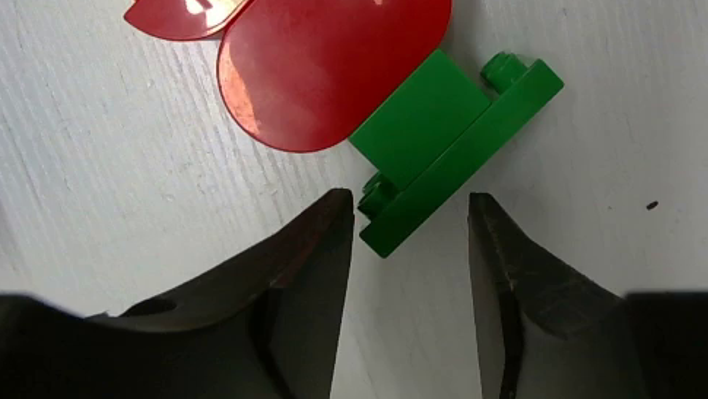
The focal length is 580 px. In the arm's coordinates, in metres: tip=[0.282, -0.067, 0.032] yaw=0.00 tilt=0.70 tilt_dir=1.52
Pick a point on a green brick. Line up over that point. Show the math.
Green brick: pixel (447, 136)
Spot straight below the gripper: (409, 206)
Offset right in the image ~ 0.010 m
Offset up in the image ~ 0.019 m
Image right, in the arm's axes = (cos(yaw), sin(yaw)) = (cos(0.00), sin(0.00)) = (1.000, 0.000)
Image up, in the arm's axes = (-sin(yaw), cos(yaw)) = (0.000, 1.000)
Move = offset right * image right + offset up * image up = 0.010 * (1.000, 0.000) + 0.019 * (0.000, 1.000) = (0.010, 0.019) m
New position = tip + move = (0.282, -0.067) + (0.010, 0.019) = (0.292, -0.048) m
Length of the move = sqrt(0.010**2 + 0.019**2) = 0.021 m
Lined up already (within 0.02 m)? 0.021 >= 0.02, so no
